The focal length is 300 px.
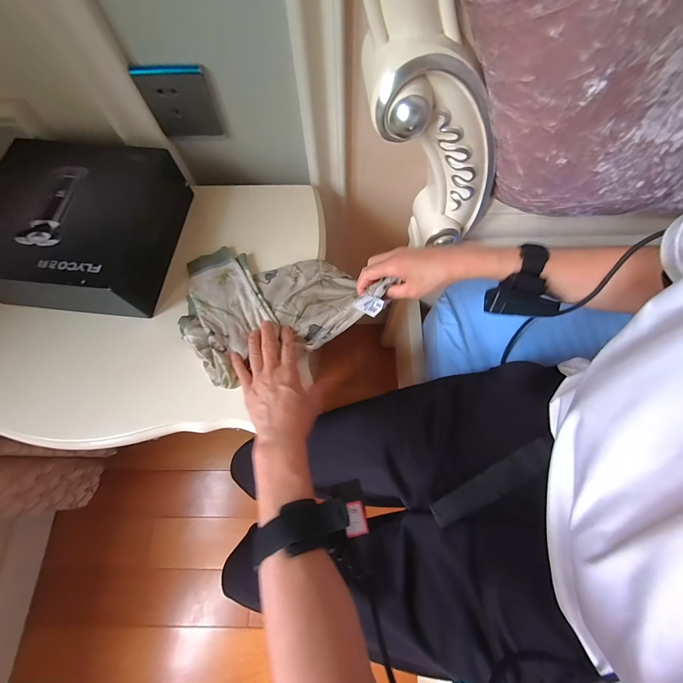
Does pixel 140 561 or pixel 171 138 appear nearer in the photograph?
pixel 171 138

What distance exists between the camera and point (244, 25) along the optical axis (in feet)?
1.223

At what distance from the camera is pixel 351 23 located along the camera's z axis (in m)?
0.330

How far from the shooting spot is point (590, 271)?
323 mm

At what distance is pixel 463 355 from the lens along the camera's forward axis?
0.499 metres

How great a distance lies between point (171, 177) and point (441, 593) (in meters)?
0.636

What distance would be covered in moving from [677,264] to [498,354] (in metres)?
0.269

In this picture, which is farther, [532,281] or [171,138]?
[171,138]

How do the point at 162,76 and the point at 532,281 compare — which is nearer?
the point at 532,281

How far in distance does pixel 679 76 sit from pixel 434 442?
0.384 meters

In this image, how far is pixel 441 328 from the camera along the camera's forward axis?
0.518 metres

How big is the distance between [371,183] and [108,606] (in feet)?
4.072

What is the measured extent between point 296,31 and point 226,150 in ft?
0.613

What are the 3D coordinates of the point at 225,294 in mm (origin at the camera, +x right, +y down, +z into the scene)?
(-154, -63, 404)

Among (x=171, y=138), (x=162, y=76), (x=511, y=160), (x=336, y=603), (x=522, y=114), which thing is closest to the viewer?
(x=336, y=603)

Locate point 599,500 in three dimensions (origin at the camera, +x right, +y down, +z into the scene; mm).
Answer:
(154, 95, 182)

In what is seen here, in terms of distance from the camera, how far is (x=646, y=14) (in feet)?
0.648

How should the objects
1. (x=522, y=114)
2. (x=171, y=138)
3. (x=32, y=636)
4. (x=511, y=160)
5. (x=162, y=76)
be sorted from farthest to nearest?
(x=32, y=636), (x=171, y=138), (x=162, y=76), (x=511, y=160), (x=522, y=114)

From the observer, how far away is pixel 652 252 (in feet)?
0.969

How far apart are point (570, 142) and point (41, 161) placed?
62.5 centimetres

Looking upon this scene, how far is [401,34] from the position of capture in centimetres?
25.2

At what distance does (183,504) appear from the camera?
35.62 inches

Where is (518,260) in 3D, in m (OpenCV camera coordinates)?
(0.196, -0.090, 0.336)
